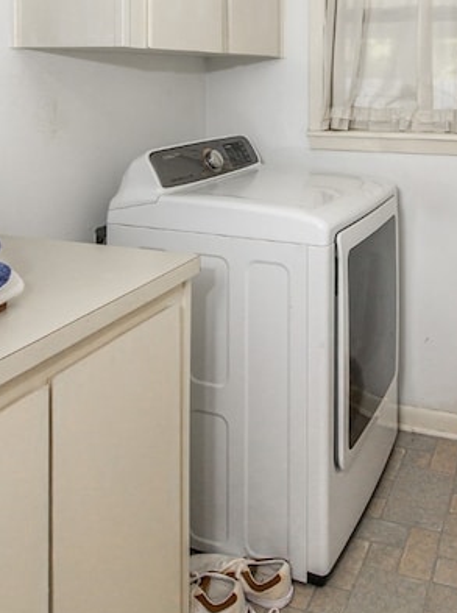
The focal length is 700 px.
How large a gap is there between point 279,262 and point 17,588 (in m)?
0.99

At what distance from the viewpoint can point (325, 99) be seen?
2.66 meters

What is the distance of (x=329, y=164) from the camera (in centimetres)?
272

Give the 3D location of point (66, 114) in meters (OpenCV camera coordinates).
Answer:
(-0.48, -0.58, 2.09)

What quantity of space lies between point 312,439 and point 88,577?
2.59 ft

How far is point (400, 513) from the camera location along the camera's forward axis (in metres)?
2.32

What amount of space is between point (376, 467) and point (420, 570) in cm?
40

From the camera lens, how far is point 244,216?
6.22ft

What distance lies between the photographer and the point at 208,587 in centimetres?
200

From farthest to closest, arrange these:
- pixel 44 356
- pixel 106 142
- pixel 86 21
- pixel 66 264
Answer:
pixel 106 142 > pixel 86 21 > pixel 66 264 > pixel 44 356

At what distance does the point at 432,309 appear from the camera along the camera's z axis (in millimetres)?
2698

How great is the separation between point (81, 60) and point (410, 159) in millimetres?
1260

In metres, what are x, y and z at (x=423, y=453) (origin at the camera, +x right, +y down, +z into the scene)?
(0.74, 0.54, 2.68)

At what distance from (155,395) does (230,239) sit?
603mm

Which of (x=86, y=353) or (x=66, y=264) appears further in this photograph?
(x=66, y=264)

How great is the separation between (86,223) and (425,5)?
1450 millimetres

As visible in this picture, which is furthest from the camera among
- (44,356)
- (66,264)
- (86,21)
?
(86,21)

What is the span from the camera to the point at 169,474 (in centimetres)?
155

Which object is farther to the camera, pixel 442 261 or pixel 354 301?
pixel 442 261

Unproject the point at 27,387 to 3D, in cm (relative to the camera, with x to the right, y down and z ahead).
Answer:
(-30, 11, 112)

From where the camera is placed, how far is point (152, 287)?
138 centimetres

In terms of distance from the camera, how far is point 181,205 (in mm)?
1973

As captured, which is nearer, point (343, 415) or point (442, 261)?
point (343, 415)
